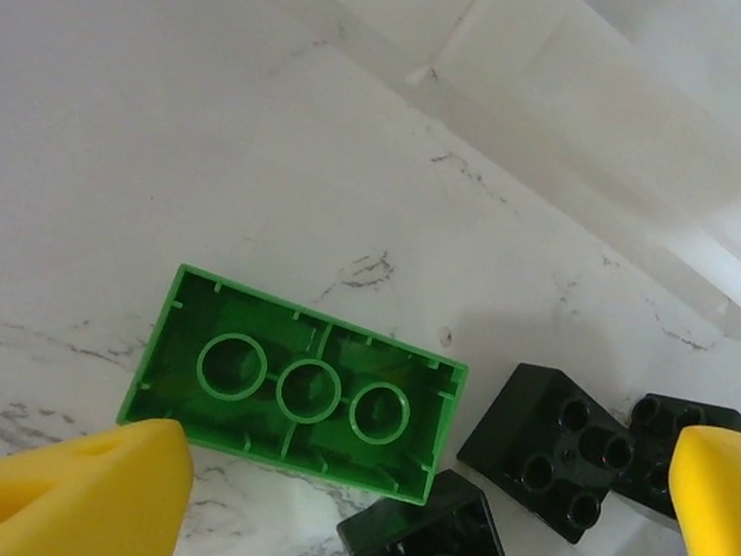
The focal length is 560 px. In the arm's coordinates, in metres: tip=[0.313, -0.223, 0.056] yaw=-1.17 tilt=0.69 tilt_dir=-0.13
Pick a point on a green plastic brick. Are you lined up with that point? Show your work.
Green plastic brick: pixel (266, 379)
Where the gripper would land if it went straight down: (384, 422)
Error right in the picture ~ -0.024 m
Error up in the picture ~ 0.009 m
Picture right, in the arm's axes = (cos(yaw), sin(yaw)) = (cos(-1.17), sin(-1.17)) = (0.390, -0.921)
Picture up, in the arm's axes = (-sin(yaw), cos(yaw)) = (0.921, 0.390)
Move = error right * picture right + error up * picture up = -0.024 * (0.390, -0.921) + 0.009 * (0.921, 0.390) = (-0.001, 0.026) m
New position = tip + move = (0.313, -0.223) + (-0.001, 0.026) = (0.312, -0.197) m
Length of the move = sqrt((-0.001)**2 + 0.026**2) = 0.026 m
Lined up (within 0.02 m)? 0.026 >= 0.02, so no
